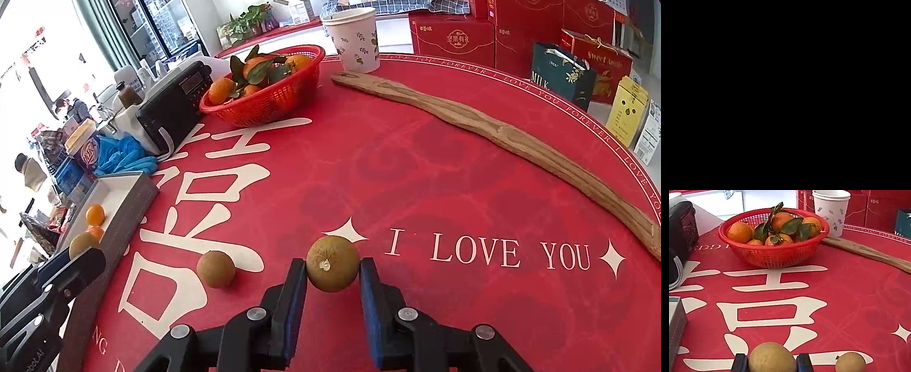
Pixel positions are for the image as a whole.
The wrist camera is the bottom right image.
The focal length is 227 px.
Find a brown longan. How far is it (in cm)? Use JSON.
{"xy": [773, 367], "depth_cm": 10.4}
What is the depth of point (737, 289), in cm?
29.7
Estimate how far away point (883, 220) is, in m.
1.261
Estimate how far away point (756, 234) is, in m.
0.318
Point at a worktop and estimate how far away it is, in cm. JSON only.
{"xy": [887, 292], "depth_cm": 27.8}
